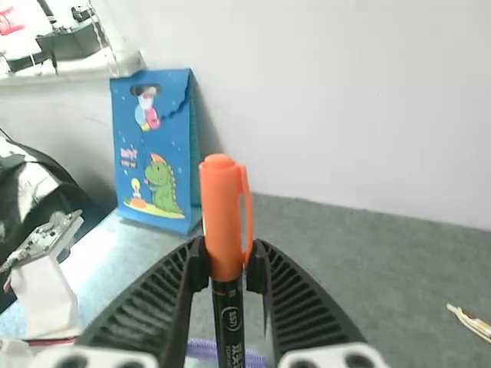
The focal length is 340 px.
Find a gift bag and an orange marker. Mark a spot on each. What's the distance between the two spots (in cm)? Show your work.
Gift bag: pixel (157, 149), depth ≈ 60.0 cm
Orange marker: pixel (224, 208), depth ≈ 11.0 cm
Difference in the image plane ≈ 17.1 cm
Depth difference = 60.0 − 11.0 = 49.0 cm
Total distance = √(difference in the image plane² + depth difference²) = √(17.1² + 49.0²) = 51.9 cm
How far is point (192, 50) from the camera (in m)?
0.522
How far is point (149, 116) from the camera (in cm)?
59.5
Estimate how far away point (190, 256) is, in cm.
11.1
